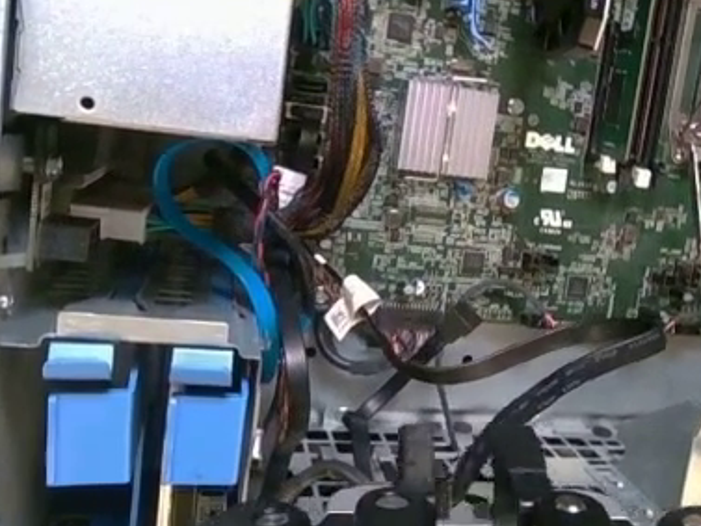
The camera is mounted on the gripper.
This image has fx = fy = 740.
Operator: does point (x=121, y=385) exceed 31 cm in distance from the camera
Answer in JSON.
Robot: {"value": false}
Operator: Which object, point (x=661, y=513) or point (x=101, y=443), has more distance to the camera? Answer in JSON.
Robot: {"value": "point (x=661, y=513)"}
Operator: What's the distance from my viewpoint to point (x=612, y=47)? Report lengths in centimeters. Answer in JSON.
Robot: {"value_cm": 33.3}
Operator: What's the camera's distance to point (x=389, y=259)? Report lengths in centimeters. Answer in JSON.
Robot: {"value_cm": 34.9}
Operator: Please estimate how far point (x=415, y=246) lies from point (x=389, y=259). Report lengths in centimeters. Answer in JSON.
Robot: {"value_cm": 1.4}
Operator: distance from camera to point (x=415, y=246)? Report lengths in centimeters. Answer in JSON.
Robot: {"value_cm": 34.9}
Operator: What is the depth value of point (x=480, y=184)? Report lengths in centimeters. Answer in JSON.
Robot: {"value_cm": 34.7}
